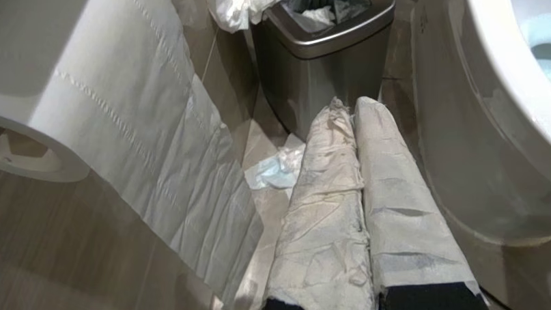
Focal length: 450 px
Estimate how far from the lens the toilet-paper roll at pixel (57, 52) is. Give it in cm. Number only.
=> 18
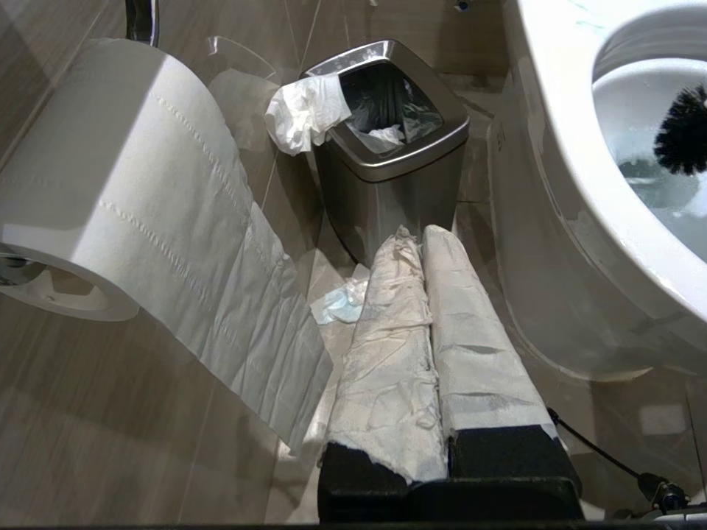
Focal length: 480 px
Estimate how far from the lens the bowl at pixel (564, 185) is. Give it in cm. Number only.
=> 43
